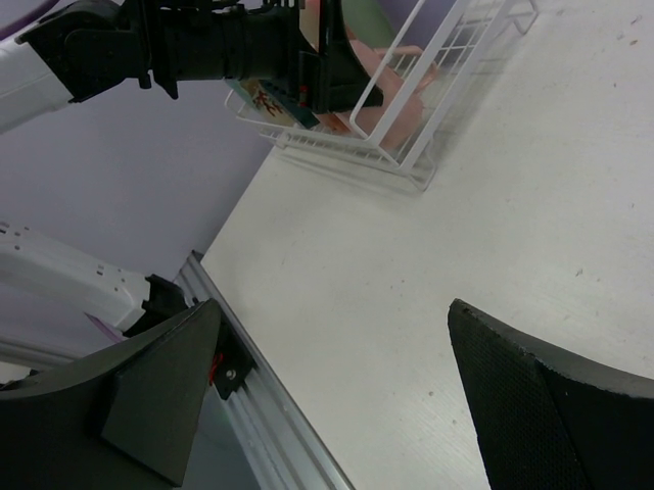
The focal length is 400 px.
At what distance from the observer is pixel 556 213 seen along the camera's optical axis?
0.349 metres

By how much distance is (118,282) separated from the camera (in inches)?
19.46

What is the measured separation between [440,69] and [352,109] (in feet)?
0.727

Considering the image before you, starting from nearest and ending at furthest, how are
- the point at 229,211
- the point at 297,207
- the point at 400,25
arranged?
the point at 400,25, the point at 297,207, the point at 229,211

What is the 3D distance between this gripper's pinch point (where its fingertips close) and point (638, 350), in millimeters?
244

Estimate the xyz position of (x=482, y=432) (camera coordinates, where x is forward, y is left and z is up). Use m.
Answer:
(0.114, -0.042, -0.052)

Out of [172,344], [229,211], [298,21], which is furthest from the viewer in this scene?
[229,211]

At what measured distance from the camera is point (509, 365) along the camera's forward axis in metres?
0.096

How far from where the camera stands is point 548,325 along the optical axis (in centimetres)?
31.5

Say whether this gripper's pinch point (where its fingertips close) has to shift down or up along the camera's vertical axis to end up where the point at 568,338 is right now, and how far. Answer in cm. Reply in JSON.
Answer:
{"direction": "down", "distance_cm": 4.8}

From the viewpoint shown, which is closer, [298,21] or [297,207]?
[298,21]

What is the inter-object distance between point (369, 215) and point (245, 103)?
352mm

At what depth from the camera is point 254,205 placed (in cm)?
75.6

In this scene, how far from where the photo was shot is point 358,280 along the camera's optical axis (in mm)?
483

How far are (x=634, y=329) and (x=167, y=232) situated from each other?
0.769 meters

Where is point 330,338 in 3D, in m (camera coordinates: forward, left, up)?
(0.473, 0.005, -0.102)

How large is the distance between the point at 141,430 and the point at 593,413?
9.0cm

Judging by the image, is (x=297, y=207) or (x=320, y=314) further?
(x=297, y=207)

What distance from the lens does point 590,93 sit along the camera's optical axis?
37.5 cm

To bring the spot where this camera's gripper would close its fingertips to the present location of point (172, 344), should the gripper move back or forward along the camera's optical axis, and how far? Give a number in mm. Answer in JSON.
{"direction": "back", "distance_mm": 44}

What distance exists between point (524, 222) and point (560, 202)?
0.109ft

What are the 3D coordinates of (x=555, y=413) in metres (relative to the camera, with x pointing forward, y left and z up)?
(0.076, -0.042, -0.031)

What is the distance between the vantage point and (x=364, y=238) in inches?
19.97

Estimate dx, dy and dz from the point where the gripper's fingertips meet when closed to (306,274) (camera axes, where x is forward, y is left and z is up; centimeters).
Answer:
(40.8, 3.9, -1.4)

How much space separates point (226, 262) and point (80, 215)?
0.905 feet

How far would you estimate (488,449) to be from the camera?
0.357ft
